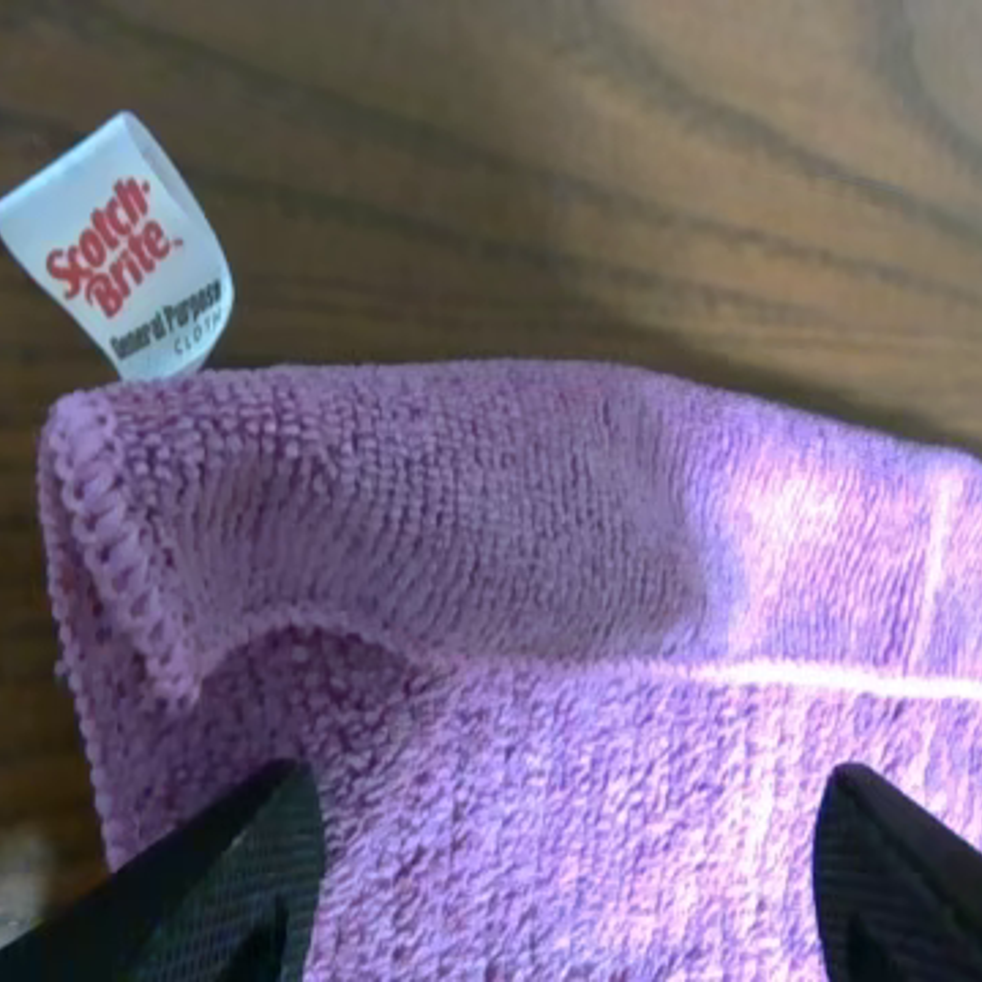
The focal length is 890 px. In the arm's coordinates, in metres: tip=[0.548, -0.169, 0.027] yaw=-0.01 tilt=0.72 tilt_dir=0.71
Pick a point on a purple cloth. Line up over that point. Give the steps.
Purple cloth: pixel (582, 596)
Where the gripper would land: (434, 741)
Offset right in the image ≈ 0.011 m
Offset up in the image ≈ 0.021 m
Image right, in the arm's axes = (cos(yaw), sin(yaw)) = (cos(-0.01), sin(-0.01)) = (1.000, -0.010)
Image up, in the arm's axes = (-sin(yaw), cos(yaw)) = (0.010, 1.000)
Move = offset right × image right + offset up × image up = 0.011 × (1.000, -0.010) + 0.021 × (0.010, 1.000) = (0.011, 0.021) m
Target = tip + move = (0.548, -0.169) + (0.011, 0.021) = (0.559, -0.148) m
Length of the move = √(0.011² + 0.021²) = 0.024 m
Already lined up (within 0.02 m)? 0.024 ≥ 0.02, so no
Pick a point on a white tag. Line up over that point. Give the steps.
White tag: pixel (102, 227)
Where the gripper would land: (434, 741)
Offset right in the image ≈ -0.041 m
Offset up in the image ≈ 0.064 m
Image right, in the arm's axes = (cos(yaw), sin(yaw)) = (cos(-0.01), sin(-0.01)) = (1.000, -0.010)
Image up, in the arm's axes = (-sin(yaw), cos(yaw)) = (0.010, 1.000)
Move = offset right × image right + offset up × image up = -0.041 × (1.000, -0.010) + 0.064 × (0.010, 1.000) = (-0.040, 0.064) m
Target = tip + move = (0.548, -0.169) + (-0.040, 0.064) = (0.508, -0.105) m
Length of the move = √((-0.040)² + 0.064²) = 0.075 m
Already lined up (within 0.02 m)? 0.075 ≥ 0.02, so no
